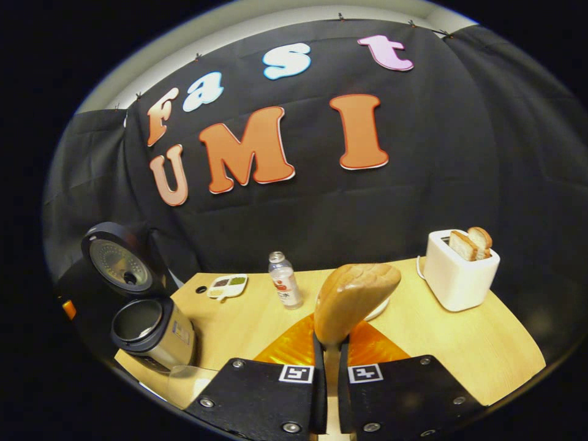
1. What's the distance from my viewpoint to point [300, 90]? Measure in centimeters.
About 52.5 centimeters
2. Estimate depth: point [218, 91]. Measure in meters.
About 0.574 meters
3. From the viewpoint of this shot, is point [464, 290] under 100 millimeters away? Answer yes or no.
No
